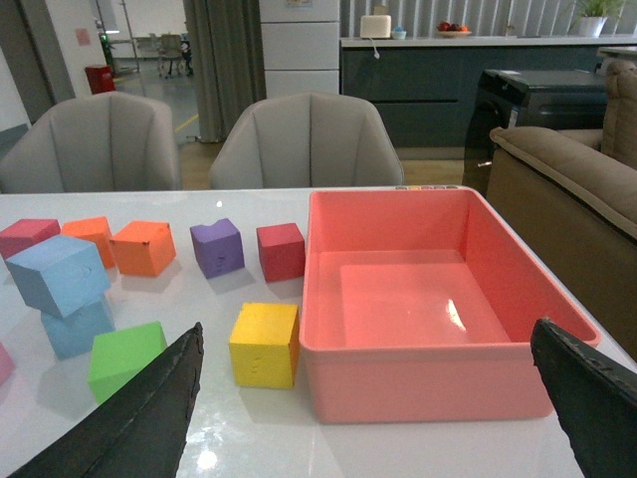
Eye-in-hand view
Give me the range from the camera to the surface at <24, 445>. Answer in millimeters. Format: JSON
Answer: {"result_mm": 360}
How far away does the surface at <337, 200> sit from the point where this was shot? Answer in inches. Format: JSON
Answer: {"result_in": 23.2}
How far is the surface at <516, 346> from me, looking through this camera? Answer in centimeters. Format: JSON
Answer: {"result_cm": 31.1}
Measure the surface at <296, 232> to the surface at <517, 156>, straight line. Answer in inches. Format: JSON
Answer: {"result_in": 49.9}
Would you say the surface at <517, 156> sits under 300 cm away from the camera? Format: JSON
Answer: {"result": true}
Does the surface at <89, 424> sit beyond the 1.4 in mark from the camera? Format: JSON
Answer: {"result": true}
